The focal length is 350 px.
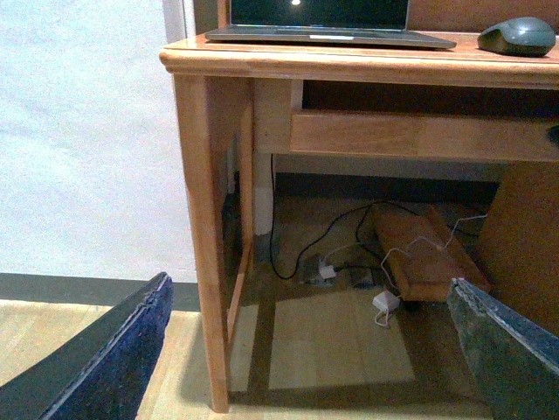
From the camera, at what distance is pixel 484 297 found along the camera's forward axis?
0.287 feet

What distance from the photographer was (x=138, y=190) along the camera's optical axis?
78.4cm

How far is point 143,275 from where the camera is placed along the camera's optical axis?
91.7cm

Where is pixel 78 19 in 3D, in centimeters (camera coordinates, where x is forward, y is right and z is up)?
(61.6, -35.8, 34.8)

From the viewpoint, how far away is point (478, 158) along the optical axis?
15.79 inches

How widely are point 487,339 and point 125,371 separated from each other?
8.5cm

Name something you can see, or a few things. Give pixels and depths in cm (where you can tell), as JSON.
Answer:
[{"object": "mouse", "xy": [517, 36], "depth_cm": 39.6}, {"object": "white charger", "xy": [384, 302], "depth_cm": 97.0}, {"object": "laptop", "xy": [323, 26]}, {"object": "desk leg", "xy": [202, 246], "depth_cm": 52.4}, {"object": "brown box", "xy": [419, 254], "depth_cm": 104.8}]

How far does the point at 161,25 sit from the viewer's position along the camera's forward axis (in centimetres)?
61.7

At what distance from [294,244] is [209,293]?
0.678 m

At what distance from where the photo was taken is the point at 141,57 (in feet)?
2.109

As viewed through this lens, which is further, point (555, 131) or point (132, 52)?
point (132, 52)

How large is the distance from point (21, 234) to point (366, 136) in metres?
0.894

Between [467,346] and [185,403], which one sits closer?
[467,346]

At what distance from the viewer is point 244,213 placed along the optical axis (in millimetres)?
1023

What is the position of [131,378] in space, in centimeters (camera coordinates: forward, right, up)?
(7.9, -3.4, -3.7)

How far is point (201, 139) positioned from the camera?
0.431m

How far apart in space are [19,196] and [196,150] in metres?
0.625
